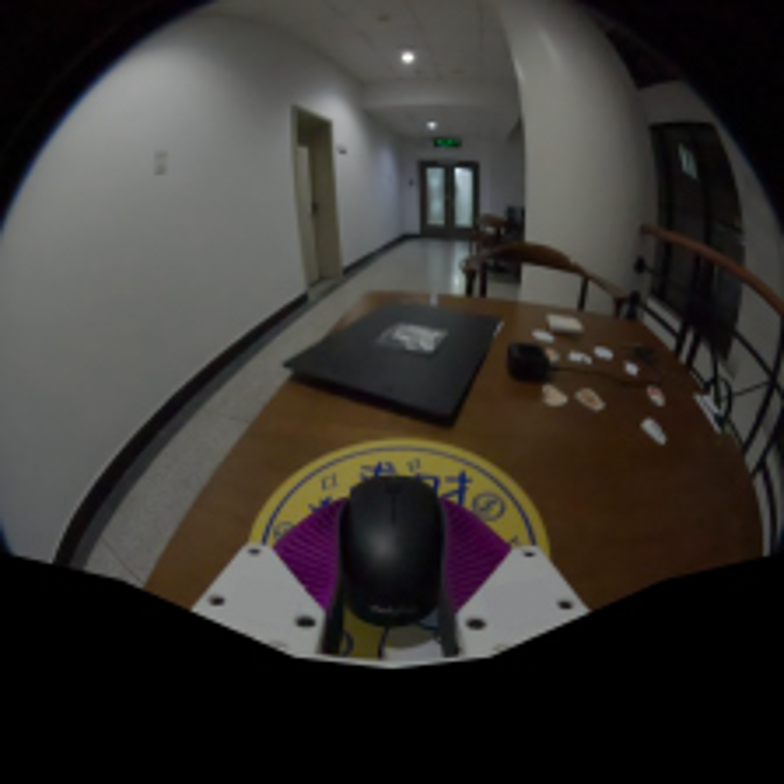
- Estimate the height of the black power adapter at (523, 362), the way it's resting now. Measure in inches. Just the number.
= 1.2
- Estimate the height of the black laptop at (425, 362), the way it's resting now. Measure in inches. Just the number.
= 0.6
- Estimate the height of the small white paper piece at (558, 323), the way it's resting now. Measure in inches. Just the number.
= 0.6
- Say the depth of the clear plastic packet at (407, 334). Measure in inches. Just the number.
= 17.7
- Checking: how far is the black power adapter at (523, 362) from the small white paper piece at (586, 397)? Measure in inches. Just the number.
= 3.8
